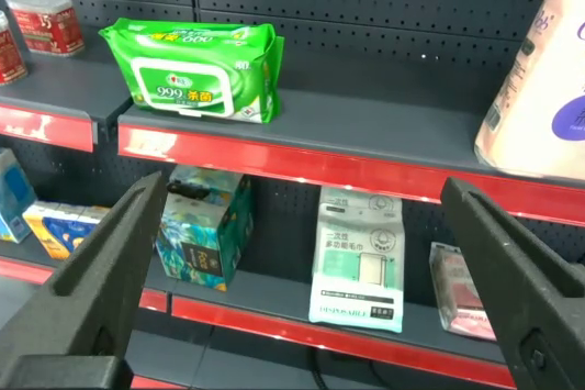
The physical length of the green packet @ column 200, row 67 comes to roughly 7 inches.
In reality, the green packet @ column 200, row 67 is 4 inches wide.
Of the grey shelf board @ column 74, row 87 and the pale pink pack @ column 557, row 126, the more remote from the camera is the grey shelf board.
